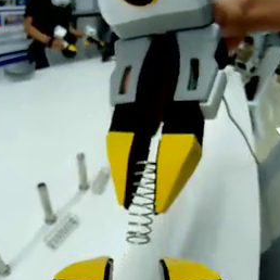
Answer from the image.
which of point (98, 82) and point (221, 104) does the camera see from farther away
=> point (98, 82)
Tell me the distance between point (231, 272) and point (169, 6). Answer in centimeters. Leave out the unit.
=> 25.6
Which is the more distant of point (32, 21) and point (248, 220)?
=> point (32, 21)
Estimate, in the real 3D scene, the distance from point (98, 82) to point (221, 104). Answer in centimeters. Leave out the unit.
=> 51.4
What's nearer the camera in this picture, point (169, 6) or point (88, 218)?
=> point (169, 6)
Tell me the distance from the camera to point (231, 272). Answer in centimeters. Leave out the unit.
=> 20.7
